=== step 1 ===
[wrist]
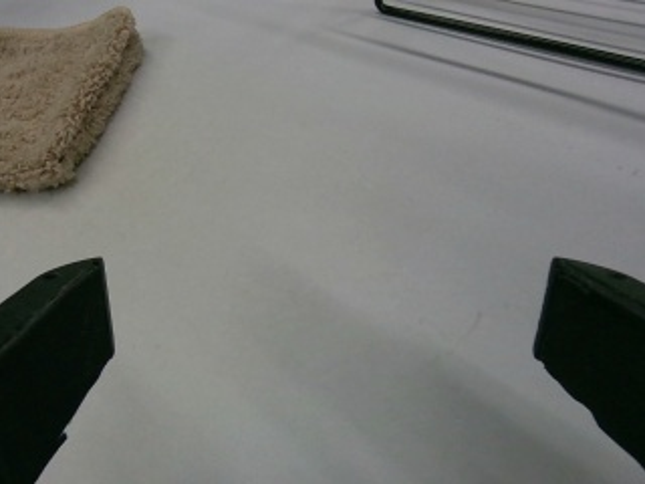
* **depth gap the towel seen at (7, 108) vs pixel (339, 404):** 8.8cm.
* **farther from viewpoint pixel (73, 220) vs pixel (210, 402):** Pixel (73, 220).
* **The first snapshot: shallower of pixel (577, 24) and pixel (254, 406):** Pixel (254, 406).
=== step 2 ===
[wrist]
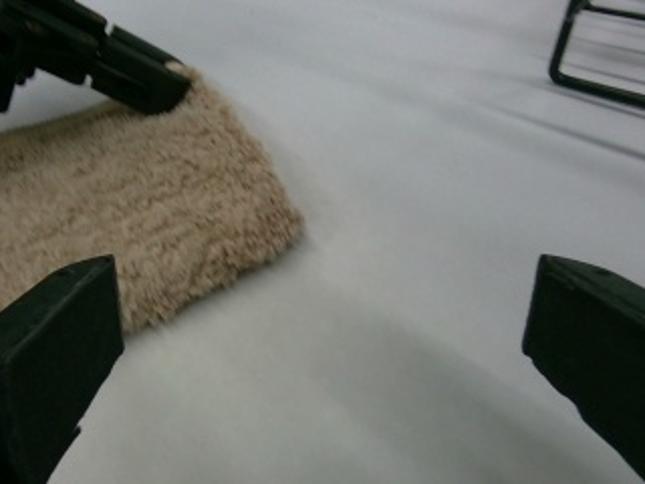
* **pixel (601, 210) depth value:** 15.8cm.
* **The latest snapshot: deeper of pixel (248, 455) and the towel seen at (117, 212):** The towel seen at (117, 212).
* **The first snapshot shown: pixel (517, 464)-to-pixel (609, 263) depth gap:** 2.9cm.
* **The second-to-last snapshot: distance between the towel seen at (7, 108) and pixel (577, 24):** 29.1cm.
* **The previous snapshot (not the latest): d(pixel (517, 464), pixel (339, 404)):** 4.8cm.
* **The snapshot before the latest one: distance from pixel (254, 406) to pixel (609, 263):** 12.1cm.
